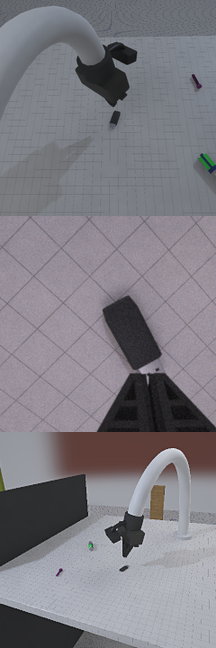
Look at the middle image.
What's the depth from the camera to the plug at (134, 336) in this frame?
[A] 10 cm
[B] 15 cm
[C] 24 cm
[B] 15 cm

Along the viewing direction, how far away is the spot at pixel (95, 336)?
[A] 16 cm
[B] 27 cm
[A] 16 cm

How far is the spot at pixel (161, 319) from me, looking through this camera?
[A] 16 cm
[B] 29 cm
[A] 16 cm

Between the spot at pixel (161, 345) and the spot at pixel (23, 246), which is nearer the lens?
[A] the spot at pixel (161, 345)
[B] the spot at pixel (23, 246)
[B] the spot at pixel (23, 246)

